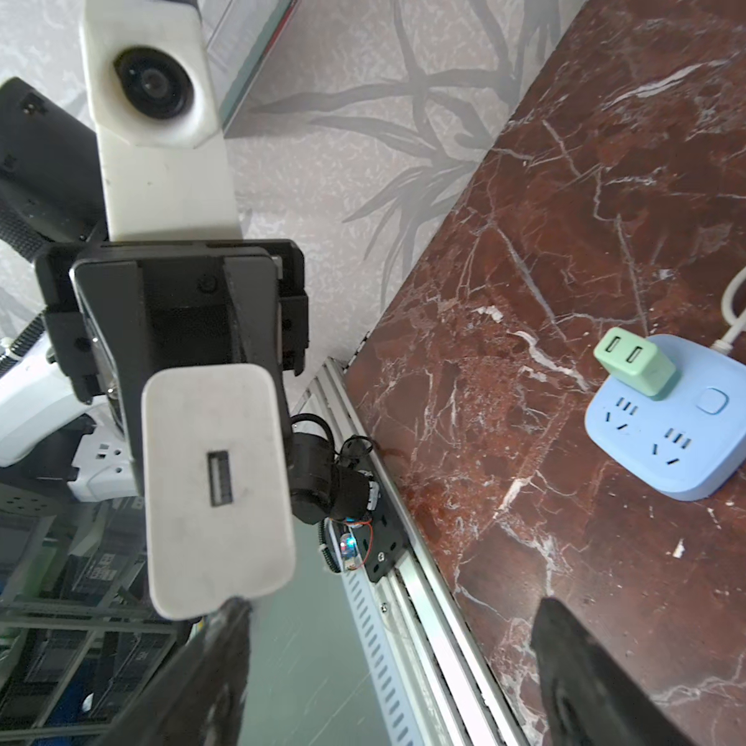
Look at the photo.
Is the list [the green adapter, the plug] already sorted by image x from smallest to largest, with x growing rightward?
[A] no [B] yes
A
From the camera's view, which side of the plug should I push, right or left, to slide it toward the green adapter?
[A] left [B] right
A
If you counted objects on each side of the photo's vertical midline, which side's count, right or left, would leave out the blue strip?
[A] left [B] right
A
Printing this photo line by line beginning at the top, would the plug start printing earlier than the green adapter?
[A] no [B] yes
A
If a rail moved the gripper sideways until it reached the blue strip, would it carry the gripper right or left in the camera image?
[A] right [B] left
A
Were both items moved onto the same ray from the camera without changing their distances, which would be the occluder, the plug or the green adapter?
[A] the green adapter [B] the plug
B
